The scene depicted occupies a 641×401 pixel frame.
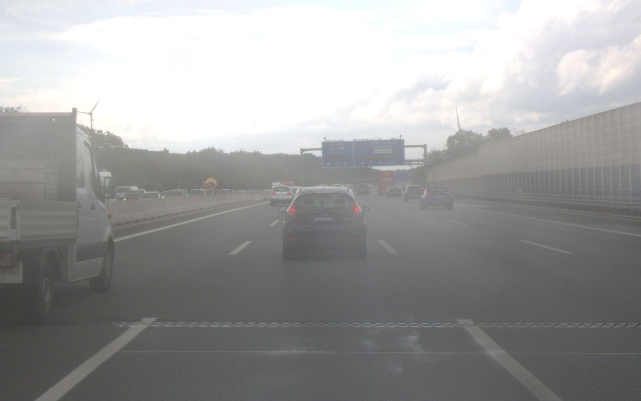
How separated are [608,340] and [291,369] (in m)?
3.49

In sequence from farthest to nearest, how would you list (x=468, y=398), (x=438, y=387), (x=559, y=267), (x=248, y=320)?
(x=559, y=267), (x=248, y=320), (x=438, y=387), (x=468, y=398)

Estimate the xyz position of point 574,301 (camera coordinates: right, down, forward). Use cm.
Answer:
(328, 134, 1463)

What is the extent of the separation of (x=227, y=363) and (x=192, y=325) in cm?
279

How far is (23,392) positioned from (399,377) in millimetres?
2853

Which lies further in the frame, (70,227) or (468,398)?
(70,227)

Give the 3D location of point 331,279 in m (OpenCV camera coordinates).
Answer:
(0.20, 1.28, 17.83)

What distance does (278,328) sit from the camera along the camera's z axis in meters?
12.1

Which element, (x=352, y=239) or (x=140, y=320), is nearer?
(x=140, y=320)

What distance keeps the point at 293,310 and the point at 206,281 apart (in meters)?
4.51

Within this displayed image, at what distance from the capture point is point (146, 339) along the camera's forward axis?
1125cm

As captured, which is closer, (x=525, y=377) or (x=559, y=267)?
(x=525, y=377)

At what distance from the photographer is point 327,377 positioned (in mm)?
8998

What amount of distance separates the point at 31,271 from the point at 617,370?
6119mm

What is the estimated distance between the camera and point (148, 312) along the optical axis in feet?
43.7

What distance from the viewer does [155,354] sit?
10.2m

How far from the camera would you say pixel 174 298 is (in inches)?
596

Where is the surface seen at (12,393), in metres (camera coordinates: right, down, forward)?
(-2.21, 1.42, 8.28)

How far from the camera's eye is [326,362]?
967 centimetres

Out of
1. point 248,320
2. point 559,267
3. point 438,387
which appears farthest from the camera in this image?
point 559,267

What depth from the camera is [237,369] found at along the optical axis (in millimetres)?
9378

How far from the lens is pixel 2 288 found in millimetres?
10173

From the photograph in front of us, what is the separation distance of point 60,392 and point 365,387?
7.34 ft
